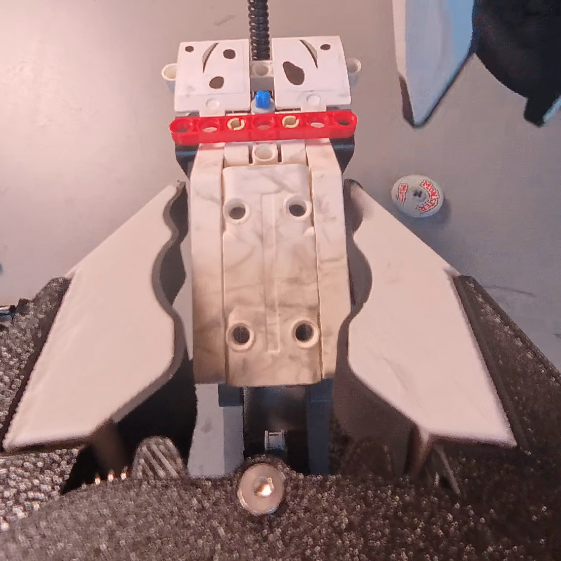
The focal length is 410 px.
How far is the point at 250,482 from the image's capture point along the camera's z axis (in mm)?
57

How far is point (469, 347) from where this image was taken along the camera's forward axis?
3.14 inches

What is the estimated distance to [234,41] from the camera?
0.131 meters

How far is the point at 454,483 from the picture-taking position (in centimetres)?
6.2

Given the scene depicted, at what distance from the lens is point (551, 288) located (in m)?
0.192

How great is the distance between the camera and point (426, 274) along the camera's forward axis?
0.313ft

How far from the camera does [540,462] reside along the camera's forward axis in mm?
64

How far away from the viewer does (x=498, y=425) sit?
0.222 feet

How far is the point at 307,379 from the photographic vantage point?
4.07 inches
